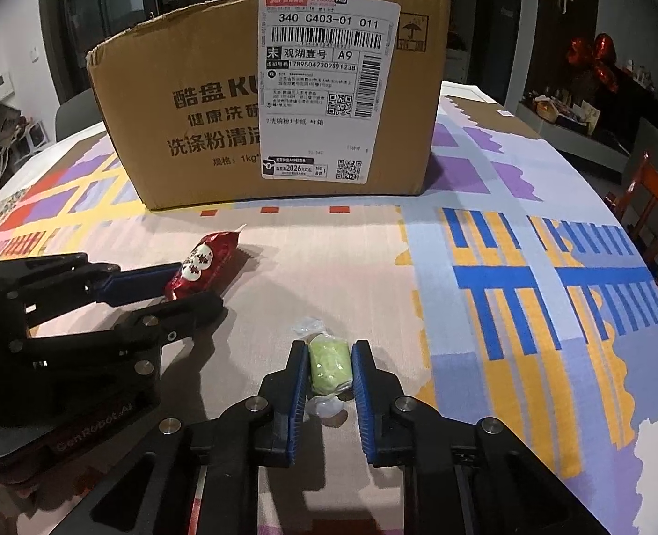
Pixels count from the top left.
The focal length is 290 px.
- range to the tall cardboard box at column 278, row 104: 0.151 m
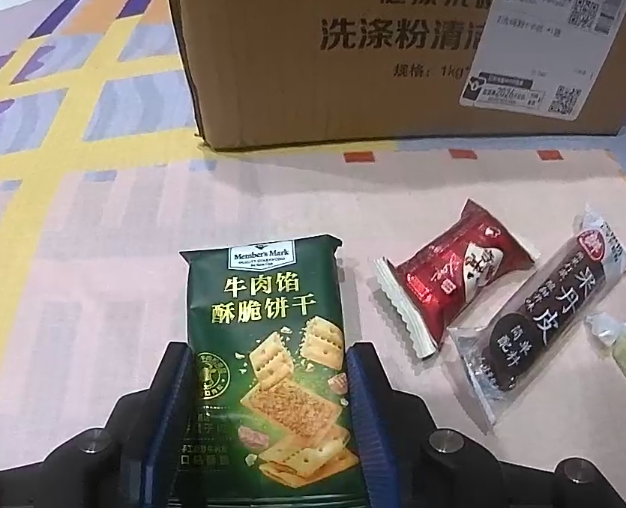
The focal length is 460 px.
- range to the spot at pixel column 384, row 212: 0.181 m
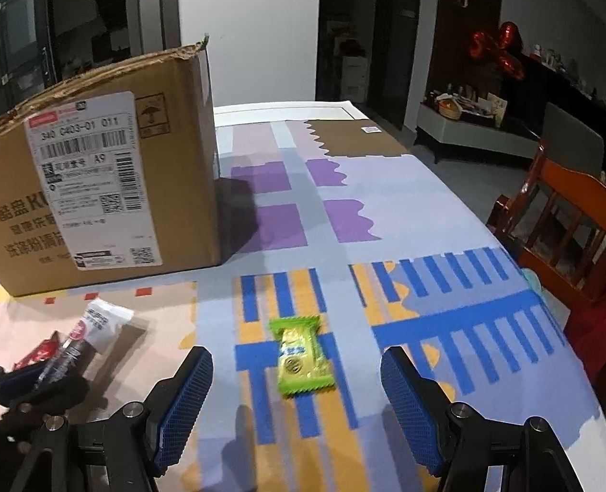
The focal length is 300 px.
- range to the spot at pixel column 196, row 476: 0.109 m
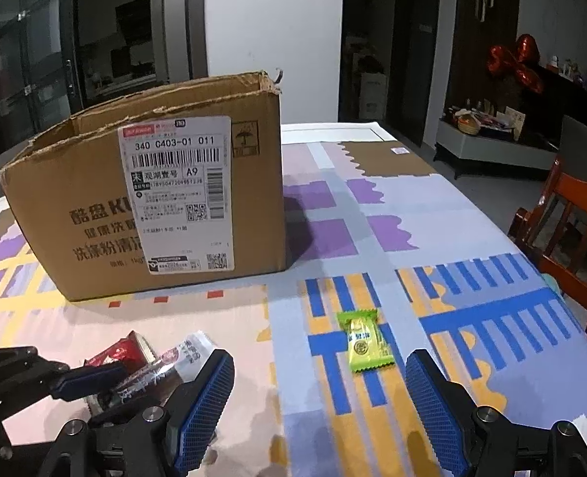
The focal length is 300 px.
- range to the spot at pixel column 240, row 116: 0.172 m
